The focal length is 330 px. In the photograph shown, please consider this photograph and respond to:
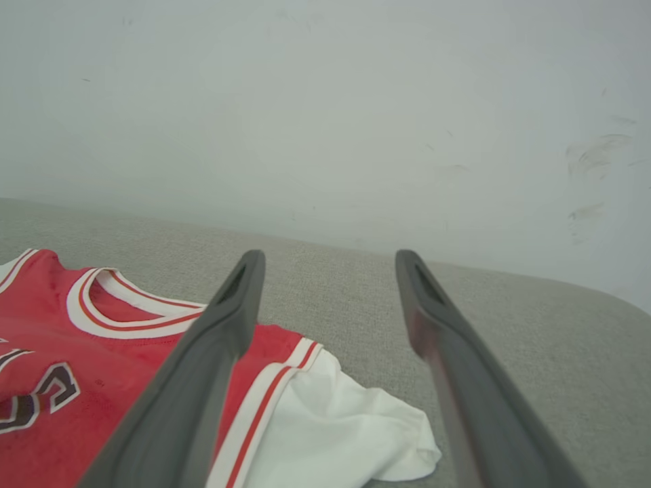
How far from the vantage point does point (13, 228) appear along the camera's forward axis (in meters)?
0.411

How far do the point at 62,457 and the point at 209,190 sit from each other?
20.56 inches

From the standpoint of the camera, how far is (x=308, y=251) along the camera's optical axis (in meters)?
0.408

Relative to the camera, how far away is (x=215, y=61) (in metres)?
0.513

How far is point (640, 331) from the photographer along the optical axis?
0.324 meters

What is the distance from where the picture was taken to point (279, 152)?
56.4 cm

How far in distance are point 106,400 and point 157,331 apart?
0.076 meters

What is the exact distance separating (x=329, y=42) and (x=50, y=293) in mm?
456

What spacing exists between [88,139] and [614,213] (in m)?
0.936

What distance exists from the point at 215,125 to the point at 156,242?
260 mm

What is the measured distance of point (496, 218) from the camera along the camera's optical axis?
1.796ft

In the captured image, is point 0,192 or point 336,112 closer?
point 336,112

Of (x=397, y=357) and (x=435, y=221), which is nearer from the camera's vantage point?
(x=397, y=357)

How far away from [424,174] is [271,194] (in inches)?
10.61

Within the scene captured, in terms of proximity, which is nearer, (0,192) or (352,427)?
(352,427)

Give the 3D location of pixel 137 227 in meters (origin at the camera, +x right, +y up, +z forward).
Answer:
(-0.248, 0.022, 0.434)

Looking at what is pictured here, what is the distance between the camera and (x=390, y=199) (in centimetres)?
56.8

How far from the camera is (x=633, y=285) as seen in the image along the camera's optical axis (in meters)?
0.556

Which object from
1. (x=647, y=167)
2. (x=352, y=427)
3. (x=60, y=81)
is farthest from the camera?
(x=60, y=81)

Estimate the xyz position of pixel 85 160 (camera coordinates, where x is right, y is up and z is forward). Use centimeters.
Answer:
(-48.2, 16.8, 65.0)

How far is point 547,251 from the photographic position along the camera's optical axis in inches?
21.97

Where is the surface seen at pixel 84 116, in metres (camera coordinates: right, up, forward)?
(-0.451, 0.240, 0.604)

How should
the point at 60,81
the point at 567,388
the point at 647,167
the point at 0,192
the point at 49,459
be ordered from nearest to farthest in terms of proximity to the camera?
the point at 49,459, the point at 567,388, the point at 647,167, the point at 60,81, the point at 0,192
